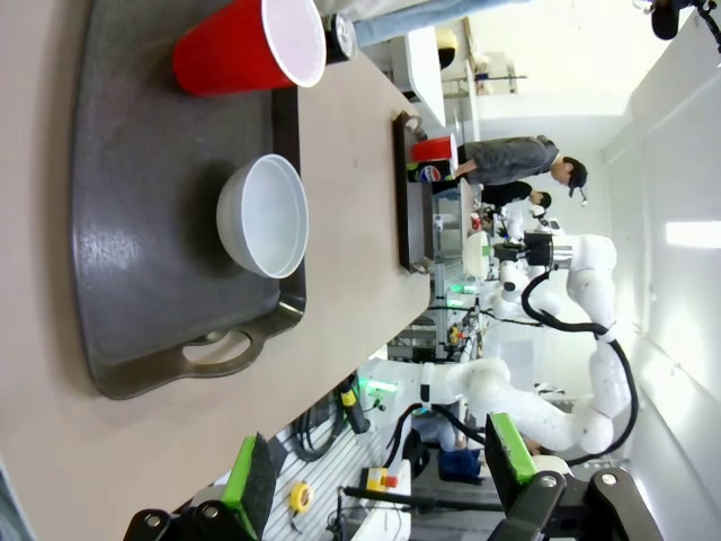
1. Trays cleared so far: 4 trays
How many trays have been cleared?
4 trays
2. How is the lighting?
Bright, with overexposed areas
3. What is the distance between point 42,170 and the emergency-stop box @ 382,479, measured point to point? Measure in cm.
114.4
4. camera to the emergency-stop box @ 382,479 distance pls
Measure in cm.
109.2
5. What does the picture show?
A sideways view from a robot gripper of a table with trays, cups, cans and a bowl, in a bright room with white robot arms and people.
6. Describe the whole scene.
The view is turned on its side and shows a tabletop with a dark tray holding a red cup, a white bowl and a dark can. Further along the table is another dark tray with a red cup and a Pepsi can, near a white robot arm. People and more robotic equipment are visible in the bright room behind, and black gripper fingers with green pads show at the edge of the frame.
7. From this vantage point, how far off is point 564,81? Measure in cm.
366.1
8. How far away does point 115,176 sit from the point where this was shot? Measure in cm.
24.9
